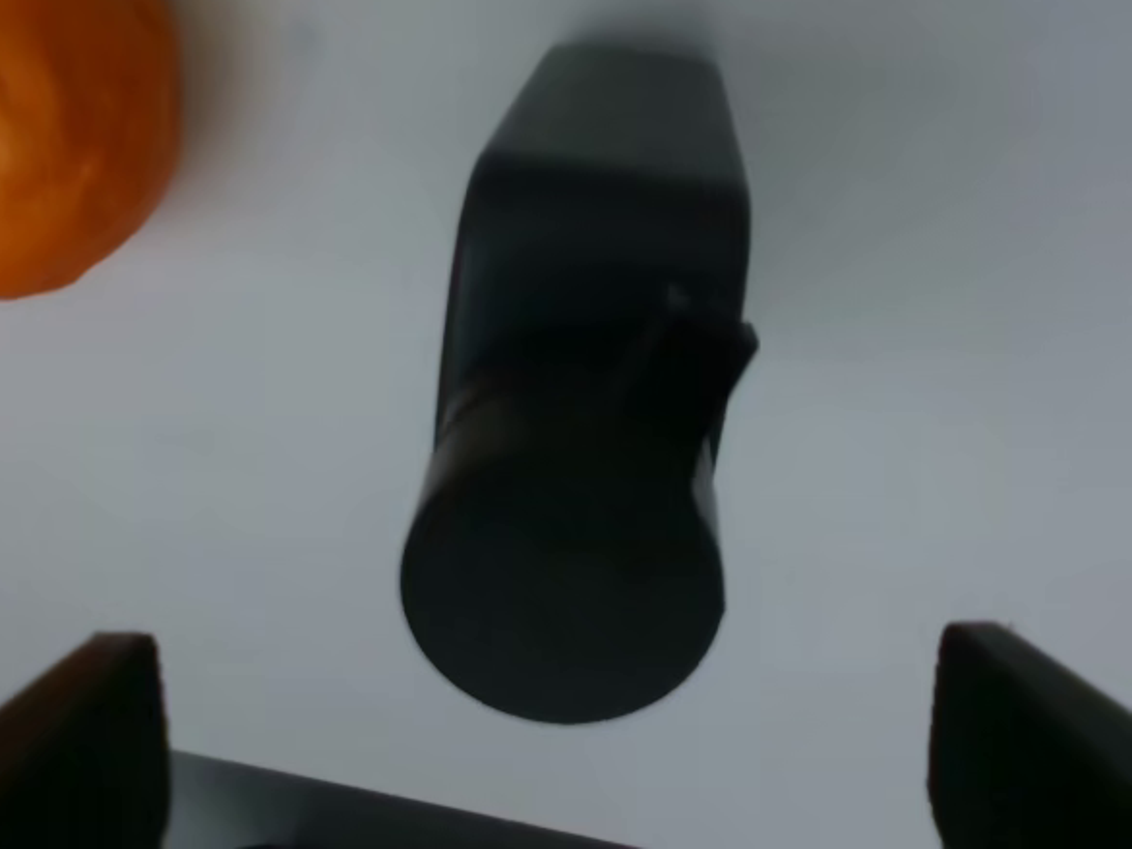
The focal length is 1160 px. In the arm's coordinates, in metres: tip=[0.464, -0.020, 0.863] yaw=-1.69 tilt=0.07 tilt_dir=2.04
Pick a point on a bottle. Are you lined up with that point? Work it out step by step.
Bottle: at (581, 385)
Spot straight below the gripper: (553, 688)
Gap right in the image ≈ 0.002 m
Gap up in the image ≈ 0.027 m
Image right, in the arm's axes = (cos(yaw), sin(yaw)) = (cos(-1.69), sin(-1.69)) = (-0.119, -0.993)
Image up, in the arm's axes = (-sin(yaw), cos(yaw)) = (0.993, -0.119)
Move = gap right · image right + gap up · image up = 0.002 · (-0.119, -0.993) + 0.027 · (0.993, -0.119) = (0.027, -0.005) m
Goal = tip + move = (0.464, -0.020) + (0.027, -0.005) = (0.491, -0.025) m
Distance to move = √(0.027² + (-0.005)²) = 0.027 m
Lined up (within 0.02 m)? 0.027 ≥ 0.02, so no
